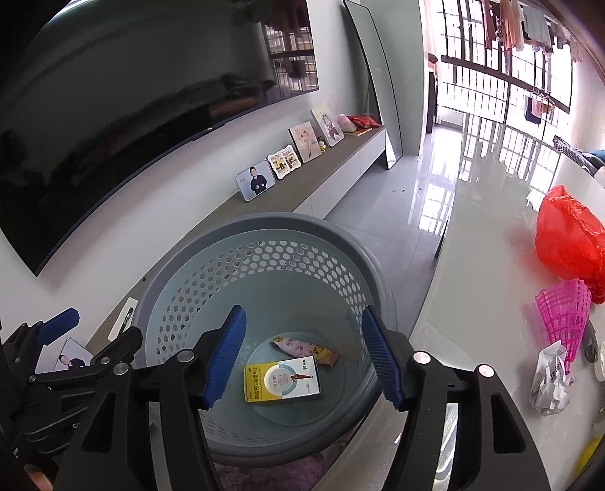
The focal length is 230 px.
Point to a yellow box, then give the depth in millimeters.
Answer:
(282, 380), 318 millimeters

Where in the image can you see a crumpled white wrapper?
(550, 378)

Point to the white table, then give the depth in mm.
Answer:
[492, 234], 179 mm

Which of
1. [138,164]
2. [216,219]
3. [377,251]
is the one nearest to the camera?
[138,164]

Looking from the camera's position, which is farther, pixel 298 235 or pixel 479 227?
pixel 298 235

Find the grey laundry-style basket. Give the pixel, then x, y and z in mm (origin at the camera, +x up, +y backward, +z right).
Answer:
(265, 242), at (19, -295, -49)

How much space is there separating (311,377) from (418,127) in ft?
7.25

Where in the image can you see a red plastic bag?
(571, 234)

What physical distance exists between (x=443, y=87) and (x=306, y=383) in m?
3.83

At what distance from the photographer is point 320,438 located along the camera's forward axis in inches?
4.40

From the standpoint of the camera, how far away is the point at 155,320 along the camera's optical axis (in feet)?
0.73

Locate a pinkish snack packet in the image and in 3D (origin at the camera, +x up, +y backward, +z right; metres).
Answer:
(299, 348), at (-0.163, -0.395, -0.007)

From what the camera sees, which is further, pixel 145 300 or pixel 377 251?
pixel 377 251

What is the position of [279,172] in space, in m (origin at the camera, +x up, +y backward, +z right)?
(0.374, -0.981, -0.107)

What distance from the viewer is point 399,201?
1.44 metres

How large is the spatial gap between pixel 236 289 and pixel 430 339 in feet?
0.89

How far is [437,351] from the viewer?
122mm

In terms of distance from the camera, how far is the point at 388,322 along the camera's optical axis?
0.522 ft

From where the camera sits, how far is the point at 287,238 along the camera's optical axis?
28.5 cm

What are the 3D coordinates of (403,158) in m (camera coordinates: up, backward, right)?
(0.922, -1.880, 0.928)

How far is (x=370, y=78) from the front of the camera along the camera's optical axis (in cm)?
124.2

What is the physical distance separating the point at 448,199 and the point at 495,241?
1.57 metres

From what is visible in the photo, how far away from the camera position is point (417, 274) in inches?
40.89
